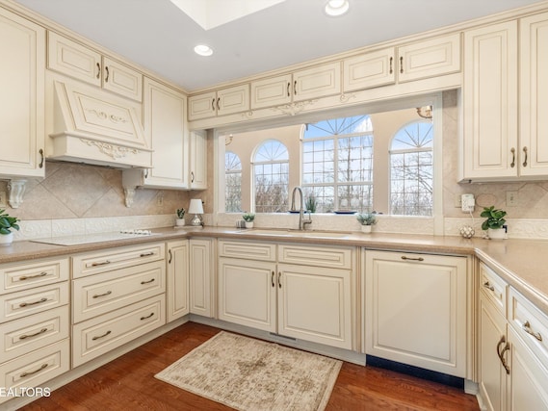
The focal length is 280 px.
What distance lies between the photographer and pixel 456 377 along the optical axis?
183 centimetres

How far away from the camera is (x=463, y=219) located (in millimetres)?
2189

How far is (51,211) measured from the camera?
220cm

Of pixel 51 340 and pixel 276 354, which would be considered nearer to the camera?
pixel 51 340

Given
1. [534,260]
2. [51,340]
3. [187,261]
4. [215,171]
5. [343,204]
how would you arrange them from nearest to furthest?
[534,260] < [51,340] < [187,261] < [215,171] < [343,204]

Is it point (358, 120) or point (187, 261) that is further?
point (358, 120)

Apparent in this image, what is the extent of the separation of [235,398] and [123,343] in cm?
103

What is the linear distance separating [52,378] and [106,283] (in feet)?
2.00

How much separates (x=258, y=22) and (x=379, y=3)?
795mm

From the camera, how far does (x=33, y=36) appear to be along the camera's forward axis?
185 cm

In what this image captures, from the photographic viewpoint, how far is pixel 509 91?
183cm

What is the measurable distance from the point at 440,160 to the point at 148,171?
2549 mm

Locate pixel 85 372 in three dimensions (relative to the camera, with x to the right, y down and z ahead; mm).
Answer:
(-1315, 1160, 1934)

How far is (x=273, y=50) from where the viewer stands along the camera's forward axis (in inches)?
90.0

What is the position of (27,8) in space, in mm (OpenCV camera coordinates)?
(-1595, -1277, 1793)

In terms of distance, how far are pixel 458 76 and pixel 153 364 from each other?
9.91 feet

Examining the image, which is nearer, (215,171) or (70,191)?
(70,191)

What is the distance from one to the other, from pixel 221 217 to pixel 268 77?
1.60 meters

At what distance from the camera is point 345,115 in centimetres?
262

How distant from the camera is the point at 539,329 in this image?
88 centimetres

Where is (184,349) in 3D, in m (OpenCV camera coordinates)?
(-0.73, 1.17, 2.26)

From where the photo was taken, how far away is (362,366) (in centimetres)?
206

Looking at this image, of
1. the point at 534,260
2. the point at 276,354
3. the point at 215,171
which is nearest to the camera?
the point at 534,260
